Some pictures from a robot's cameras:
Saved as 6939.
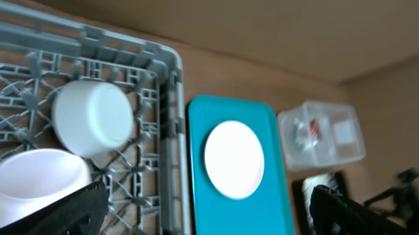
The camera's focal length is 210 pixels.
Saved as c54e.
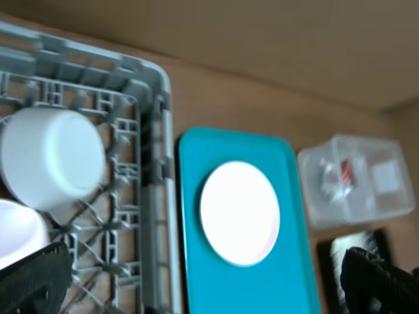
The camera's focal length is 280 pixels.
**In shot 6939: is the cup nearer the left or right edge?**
left

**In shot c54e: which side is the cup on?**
left

